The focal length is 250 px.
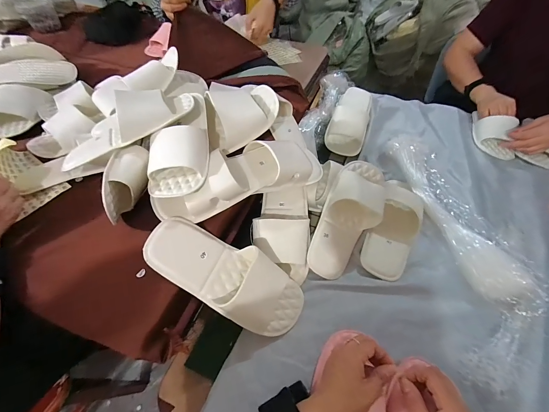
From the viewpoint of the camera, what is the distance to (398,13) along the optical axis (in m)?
1.74

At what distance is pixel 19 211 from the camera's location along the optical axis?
425 mm

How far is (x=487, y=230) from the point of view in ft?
1.61

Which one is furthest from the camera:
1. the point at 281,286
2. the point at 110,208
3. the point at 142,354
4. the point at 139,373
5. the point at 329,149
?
the point at 139,373

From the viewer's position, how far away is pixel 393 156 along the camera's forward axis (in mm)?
645

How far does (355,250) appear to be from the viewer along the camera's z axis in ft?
1.65

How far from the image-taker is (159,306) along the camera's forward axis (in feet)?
1.18

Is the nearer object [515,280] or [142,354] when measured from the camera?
[142,354]

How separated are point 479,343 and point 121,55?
119.1 cm

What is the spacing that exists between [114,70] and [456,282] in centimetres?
104.8

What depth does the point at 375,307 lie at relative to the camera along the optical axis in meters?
0.46

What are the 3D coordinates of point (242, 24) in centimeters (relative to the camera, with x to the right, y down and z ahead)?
(-11.3, -63.2, 87.9)

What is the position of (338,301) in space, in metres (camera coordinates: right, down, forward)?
(0.117, 0.175, 0.462)

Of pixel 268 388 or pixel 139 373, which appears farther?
pixel 139 373

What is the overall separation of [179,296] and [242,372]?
0.16m

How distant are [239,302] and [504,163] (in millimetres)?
760

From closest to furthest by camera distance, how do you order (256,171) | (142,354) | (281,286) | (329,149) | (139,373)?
(142,354), (281,286), (256,171), (329,149), (139,373)

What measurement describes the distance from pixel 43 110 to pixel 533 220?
1111 mm

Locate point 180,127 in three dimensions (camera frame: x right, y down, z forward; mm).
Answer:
(-147, -122, 392)

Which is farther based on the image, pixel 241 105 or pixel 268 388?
pixel 241 105

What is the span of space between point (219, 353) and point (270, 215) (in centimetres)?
25.6

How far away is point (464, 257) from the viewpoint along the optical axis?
47.8cm

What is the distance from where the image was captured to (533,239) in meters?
0.52
